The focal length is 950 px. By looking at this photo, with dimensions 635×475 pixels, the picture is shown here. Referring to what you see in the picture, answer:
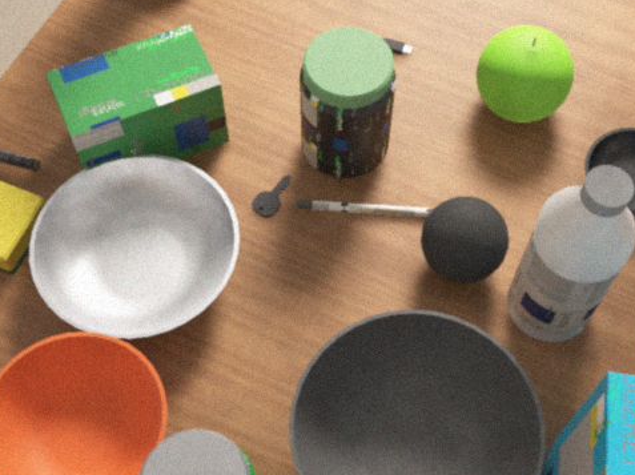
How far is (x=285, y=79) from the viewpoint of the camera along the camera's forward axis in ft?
2.755

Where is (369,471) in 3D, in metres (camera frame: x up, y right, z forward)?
(-0.166, 0.037, 0.672)

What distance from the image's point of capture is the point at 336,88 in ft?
2.286

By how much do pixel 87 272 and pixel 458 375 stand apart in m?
0.297

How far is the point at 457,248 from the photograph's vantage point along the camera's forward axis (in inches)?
27.36

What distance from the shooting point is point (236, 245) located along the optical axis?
718 mm

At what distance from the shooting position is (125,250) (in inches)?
29.74

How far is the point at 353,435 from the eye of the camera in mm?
683

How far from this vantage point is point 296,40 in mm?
860

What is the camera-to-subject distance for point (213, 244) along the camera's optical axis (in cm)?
74.7

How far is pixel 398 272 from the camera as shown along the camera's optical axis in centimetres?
75.1

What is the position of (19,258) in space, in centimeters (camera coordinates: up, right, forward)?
(-1.7, -23.2, 74.7)

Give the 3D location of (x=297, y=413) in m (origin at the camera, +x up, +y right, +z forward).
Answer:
(-0.118, -0.013, 0.641)

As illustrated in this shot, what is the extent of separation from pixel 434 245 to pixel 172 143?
0.757 ft
